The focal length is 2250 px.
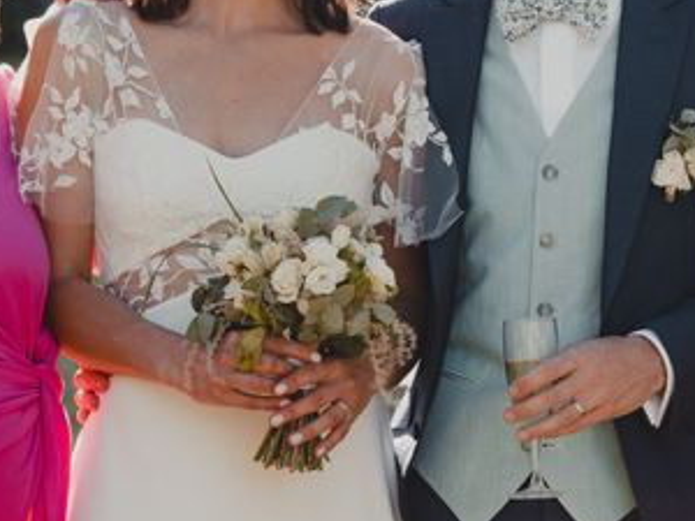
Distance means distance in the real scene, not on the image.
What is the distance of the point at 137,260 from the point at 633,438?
1.08 meters

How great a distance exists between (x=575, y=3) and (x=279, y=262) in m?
0.86

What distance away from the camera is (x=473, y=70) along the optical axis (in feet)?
15.0

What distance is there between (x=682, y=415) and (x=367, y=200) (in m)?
0.81

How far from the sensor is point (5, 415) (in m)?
4.58

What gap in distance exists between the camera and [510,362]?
4.15 m

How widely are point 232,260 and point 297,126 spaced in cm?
53

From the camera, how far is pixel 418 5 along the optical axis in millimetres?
4769

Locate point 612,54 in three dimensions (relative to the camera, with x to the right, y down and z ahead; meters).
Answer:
(0.54, -0.42, 4.56)

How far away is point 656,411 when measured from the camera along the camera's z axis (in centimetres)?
437

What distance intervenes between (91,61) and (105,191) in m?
0.27

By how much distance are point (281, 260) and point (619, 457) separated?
814 mm

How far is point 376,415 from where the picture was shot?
4.68m

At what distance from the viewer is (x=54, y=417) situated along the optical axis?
4733 mm

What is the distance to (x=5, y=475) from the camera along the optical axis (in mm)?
4567

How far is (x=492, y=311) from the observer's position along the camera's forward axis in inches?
178

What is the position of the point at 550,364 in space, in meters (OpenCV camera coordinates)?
(0.37, 0.19, 4.13)

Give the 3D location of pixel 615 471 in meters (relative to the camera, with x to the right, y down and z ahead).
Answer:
(0.53, 0.42, 4.46)
